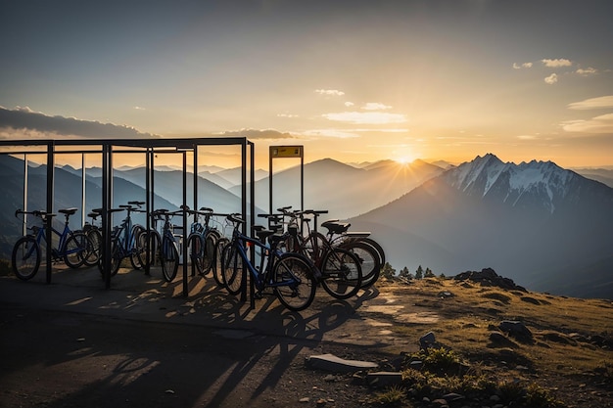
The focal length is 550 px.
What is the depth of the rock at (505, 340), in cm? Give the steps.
Edge pixels: (491, 332), (514, 347)
True size: about 37.7 cm
Apparent size = sqrt((514 - 491)^2 + (347 - 332)^2) = 27 px
Depth = focal length * true size / apparent size = 550 * 37.7 / 27 = 768.0 cm
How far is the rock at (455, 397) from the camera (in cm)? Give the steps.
Edge pixels: (442, 398), (464, 395)
True size: about 21.1 cm
Apparent size = sqrt((464 - 442)^2 + (398 - 395)^2) = 22 px
Depth = focal length * true size / apparent size = 550 * 21.1 / 22 = 527.5 cm
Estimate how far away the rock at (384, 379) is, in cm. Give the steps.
Edge pixels: (365, 378), (402, 378)
True size: about 39.1 cm
Apparent size = 402 - 365 = 37 px
Depth = focal length * true size / apparent size = 550 * 39.1 / 37 = 581.2 cm
